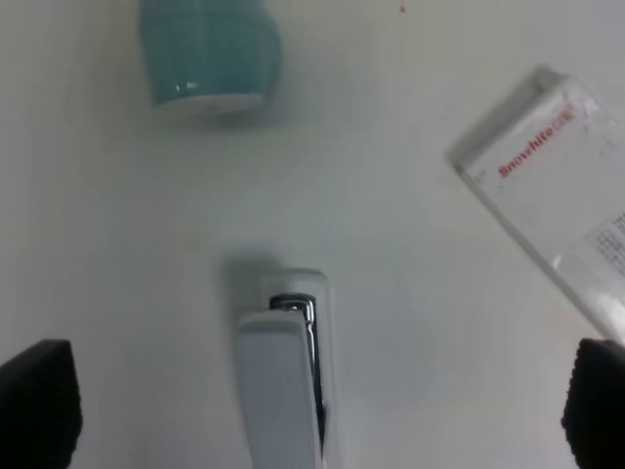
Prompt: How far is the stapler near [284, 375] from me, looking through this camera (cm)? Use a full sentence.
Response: In this image, the depth of the stapler near [284, 375] is roughly 31 cm.

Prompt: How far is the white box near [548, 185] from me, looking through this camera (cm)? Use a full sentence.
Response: In this image, the depth of the white box near [548, 185] is roughly 32 cm.

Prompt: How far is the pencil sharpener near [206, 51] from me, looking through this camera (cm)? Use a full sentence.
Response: In this image, the depth of the pencil sharpener near [206, 51] is roughly 29 cm.

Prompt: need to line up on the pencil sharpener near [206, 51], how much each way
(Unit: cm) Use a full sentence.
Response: Aligning the claw with the pencil sharpener near [206, 51] in the gripper's own frame takes 5 cm left and 4 cm up.

